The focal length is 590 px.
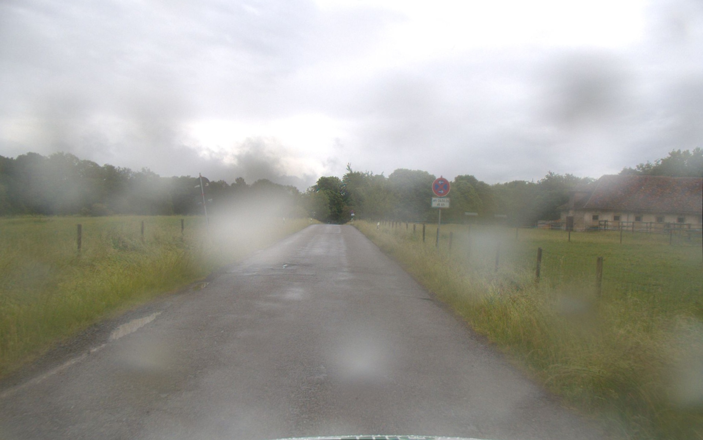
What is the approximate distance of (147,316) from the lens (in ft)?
30.3

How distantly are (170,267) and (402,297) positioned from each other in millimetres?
5175

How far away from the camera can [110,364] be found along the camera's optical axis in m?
6.13

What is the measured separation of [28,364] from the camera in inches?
234

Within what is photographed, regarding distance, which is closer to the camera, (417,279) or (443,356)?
(443,356)

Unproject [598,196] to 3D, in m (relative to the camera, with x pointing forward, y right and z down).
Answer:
(79.65, 32.42, -2.56)

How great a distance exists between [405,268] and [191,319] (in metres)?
9.72

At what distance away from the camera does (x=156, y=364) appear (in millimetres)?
6115

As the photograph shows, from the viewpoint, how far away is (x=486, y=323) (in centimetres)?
910

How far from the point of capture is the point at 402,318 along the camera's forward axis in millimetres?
9291

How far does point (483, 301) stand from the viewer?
28.5 ft

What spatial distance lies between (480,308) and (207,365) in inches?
213

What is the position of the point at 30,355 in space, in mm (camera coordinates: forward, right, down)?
(6248, -3448, 1396)

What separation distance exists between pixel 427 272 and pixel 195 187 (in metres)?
9.61

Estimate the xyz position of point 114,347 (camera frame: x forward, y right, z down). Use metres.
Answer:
(6.94, -2.85, 1.46)

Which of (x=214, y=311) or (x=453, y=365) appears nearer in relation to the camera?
(x=453, y=365)

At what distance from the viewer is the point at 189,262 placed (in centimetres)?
1380

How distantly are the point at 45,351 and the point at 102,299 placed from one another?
9.66 ft

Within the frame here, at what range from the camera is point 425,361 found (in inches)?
257

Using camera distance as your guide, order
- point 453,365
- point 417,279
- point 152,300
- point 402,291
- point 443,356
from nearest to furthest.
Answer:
1. point 453,365
2. point 443,356
3. point 152,300
4. point 402,291
5. point 417,279

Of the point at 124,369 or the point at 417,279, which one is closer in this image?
the point at 124,369

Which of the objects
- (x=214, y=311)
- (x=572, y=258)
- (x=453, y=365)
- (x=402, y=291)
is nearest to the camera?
(x=453, y=365)

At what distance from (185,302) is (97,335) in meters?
2.95
